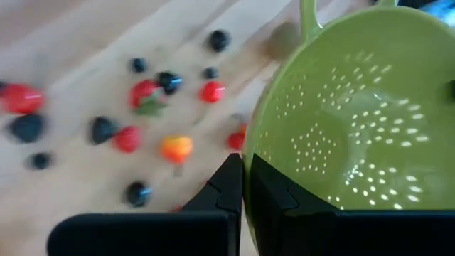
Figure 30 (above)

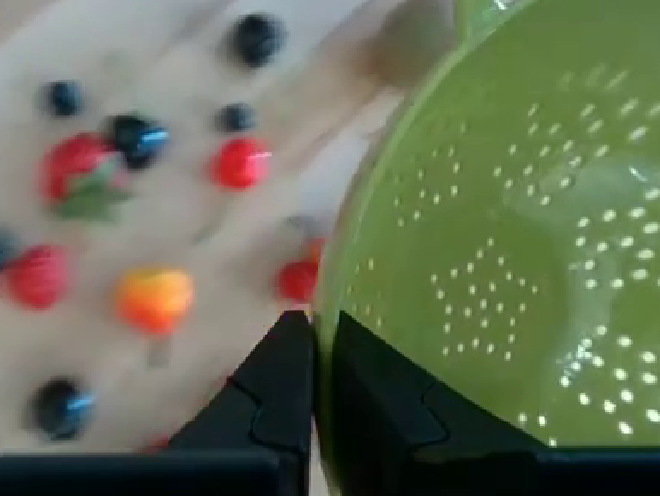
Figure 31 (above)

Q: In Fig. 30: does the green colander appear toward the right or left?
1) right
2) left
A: 1) right
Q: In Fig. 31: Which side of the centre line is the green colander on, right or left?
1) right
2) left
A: 1) right
